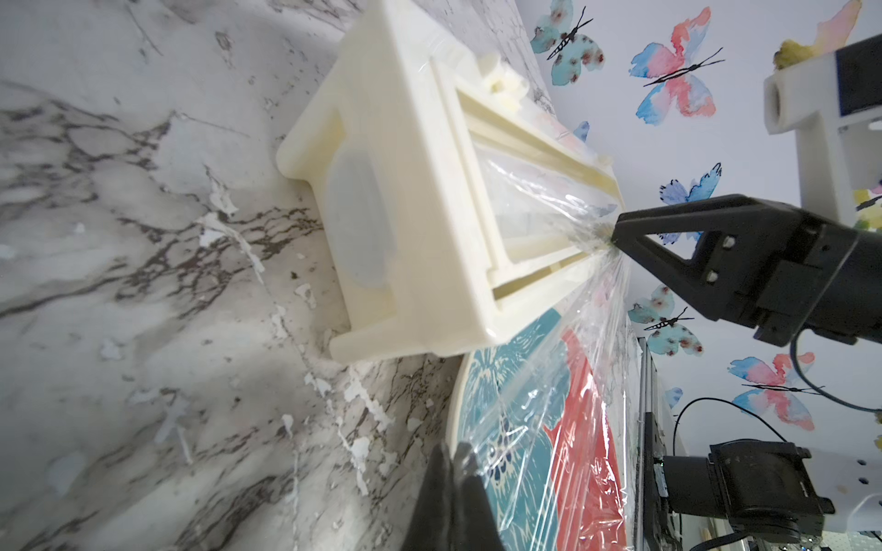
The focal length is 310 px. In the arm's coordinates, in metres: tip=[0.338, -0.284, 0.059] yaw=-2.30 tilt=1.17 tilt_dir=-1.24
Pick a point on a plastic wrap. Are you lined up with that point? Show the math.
Plastic wrap: pixel (546, 416)
Where the gripper would land if lowered vertically: (360, 454)
Offset right in the picture: about 0.136 m
Offset up in the picture: about 0.020 m
Picture right, in the arm's axes = (cos(yaw), sin(yaw)) = (cos(-2.30), sin(-2.30)) = (-0.666, -0.746)
Picture up, in the arm's axes = (-sin(yaw), cos(yaw)) = (0.746, -0.666)
Move = offset right * picture right + offset up * picture up = 0.136 * (-0.666, -0.746) + 0.020 * (0.746, -0.666) = (-0.076, -0.115) m
Target = tip + move = (0.338, -0.284) + (-0.076, -0.115) = (0.262, -0.399) m
Length of the move = sqrt((-0.076)^2 + (-0.115)^2) = 0.138 m
Lined up (within 0.02 m)? 0.138 >= 0.02, so no
